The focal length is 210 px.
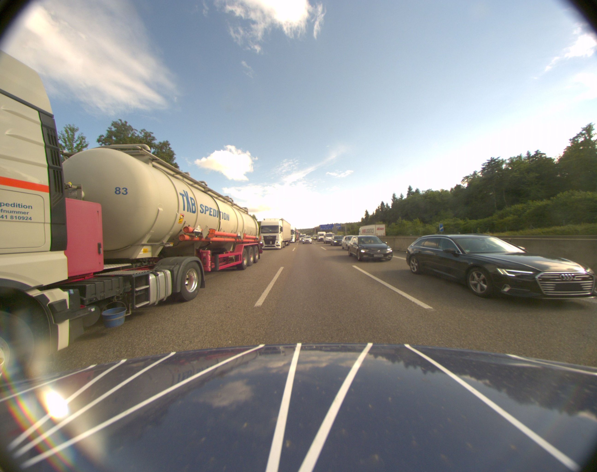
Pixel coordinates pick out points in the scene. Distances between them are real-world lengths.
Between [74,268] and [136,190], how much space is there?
1.77m

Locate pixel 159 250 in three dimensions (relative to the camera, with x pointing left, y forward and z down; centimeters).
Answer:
(334, 498, 29)

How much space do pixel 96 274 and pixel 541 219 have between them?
2092 inches

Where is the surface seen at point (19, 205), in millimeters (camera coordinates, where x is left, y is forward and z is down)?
(2883, 2159, -336)

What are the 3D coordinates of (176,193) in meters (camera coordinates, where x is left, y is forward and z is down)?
(3.10, 5.28, -1.11)

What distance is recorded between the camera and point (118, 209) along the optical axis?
3.92 m

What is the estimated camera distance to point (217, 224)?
24.5 feet

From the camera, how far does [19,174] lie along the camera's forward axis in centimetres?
217

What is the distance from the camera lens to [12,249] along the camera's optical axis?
2094 mm

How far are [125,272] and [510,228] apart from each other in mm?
53697

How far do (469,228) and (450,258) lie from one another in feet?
170

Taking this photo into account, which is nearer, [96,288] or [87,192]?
[96,288]

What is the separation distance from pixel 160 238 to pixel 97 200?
4.28 feet

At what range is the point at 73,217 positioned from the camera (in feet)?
9.62

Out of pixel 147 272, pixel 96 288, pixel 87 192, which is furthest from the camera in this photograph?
pixel 147 272

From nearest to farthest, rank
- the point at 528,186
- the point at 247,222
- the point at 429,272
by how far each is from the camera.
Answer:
1. the point at 429,272
2. the point at 247,222
3. the point at 528,186

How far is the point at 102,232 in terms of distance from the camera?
368 centimetres

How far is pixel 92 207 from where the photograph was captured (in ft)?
12.5

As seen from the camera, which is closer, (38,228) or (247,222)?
(38,228)

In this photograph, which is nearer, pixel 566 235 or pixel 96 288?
pixel 96 288

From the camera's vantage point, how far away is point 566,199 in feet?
99.1

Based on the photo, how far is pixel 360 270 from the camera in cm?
974

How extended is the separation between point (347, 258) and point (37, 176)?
1417 centimetres
